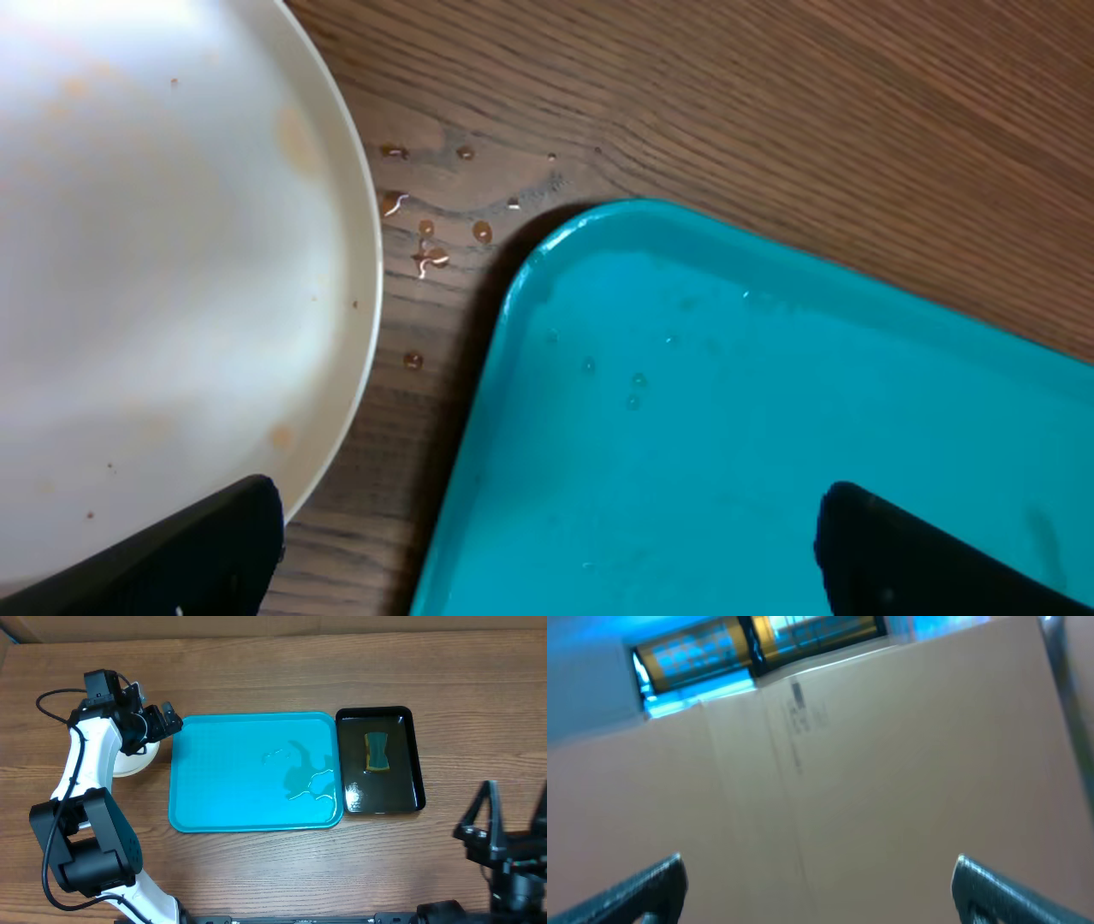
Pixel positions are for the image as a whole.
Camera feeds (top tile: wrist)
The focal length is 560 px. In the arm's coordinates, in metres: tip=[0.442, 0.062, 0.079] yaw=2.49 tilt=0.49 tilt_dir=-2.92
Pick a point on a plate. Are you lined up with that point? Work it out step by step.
Plate: pixel (154, 257)
Going straight down, the gripper lands at: (457, 392)
Offset right in the image ≈ -0.079 m
Offset up in the image ≈ 0.043 m
Image right, in the arm's axes = (cos(yaw), sin(yaw)) = (cos(2.49), sin(2.49)) = (-0.795, 0.606)
Image up, in the arm's axes = (-sin(yaw), cos(yaw)) = (-0.606, -0.795)
Move = offset right × image right + offset up × image up = -0.079 × (-0.795, 0.606) + 0.043 × (-0.606, -0.795) = (0.037, -0.082) m
New position = tip + move = (0.442, 0.062) + (0.037, -0.082) = (0.479, -0.020) m
Length of the move = √(0.037² + (-0.082)²) = 0.090 m
Lined up (within 0.02 m)? 0.090 ≥ 0.02, so no
